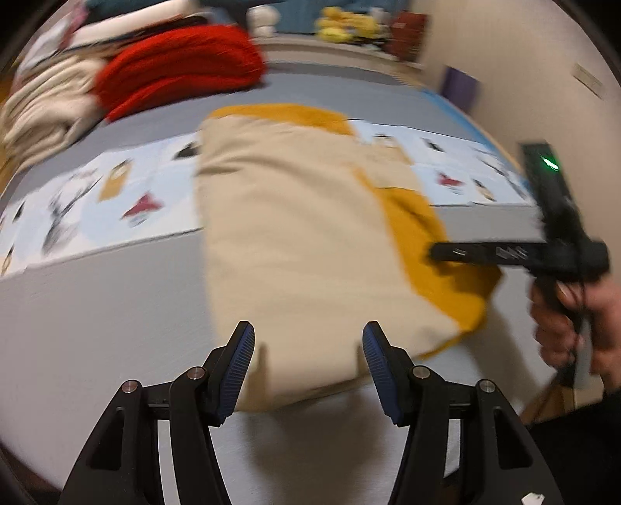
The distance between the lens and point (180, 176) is 14 inches.
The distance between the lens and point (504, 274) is 14 inches.
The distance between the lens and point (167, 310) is 10 inches.
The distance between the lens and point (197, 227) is 12 inches.
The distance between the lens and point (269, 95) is 24 inches.
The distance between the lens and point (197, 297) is 10 inches.
